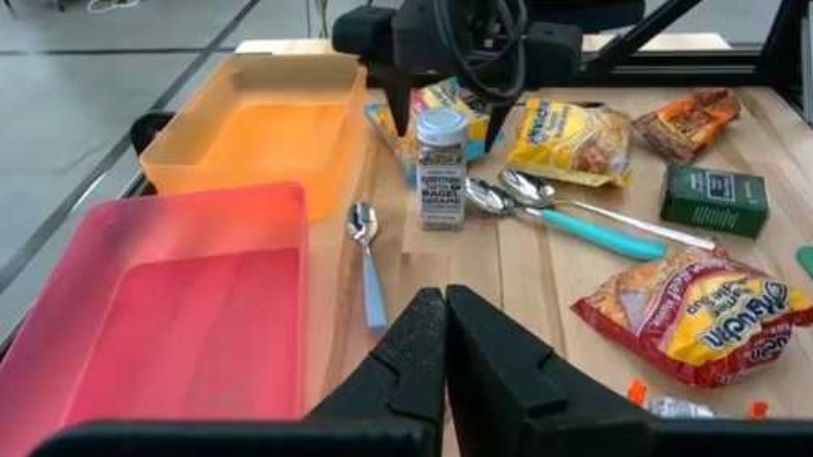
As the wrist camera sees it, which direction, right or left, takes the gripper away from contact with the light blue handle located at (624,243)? left
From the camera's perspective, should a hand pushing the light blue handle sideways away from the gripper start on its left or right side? left
